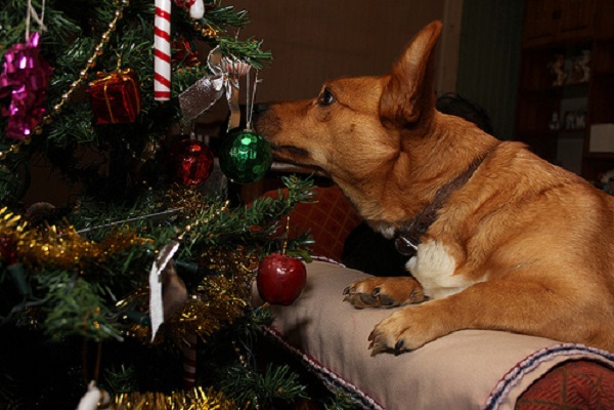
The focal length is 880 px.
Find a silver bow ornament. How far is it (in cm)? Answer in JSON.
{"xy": [216, 87], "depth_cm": 114.1}
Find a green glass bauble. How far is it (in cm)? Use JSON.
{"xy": [245, 157], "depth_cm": 114.0}
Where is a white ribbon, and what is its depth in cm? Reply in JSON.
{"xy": [158, 285], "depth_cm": 93.2}
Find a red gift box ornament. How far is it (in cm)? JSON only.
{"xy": [116, 97], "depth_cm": 102.9}
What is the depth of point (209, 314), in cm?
115.6
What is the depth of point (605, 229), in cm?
132.2
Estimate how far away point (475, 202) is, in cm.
133.3
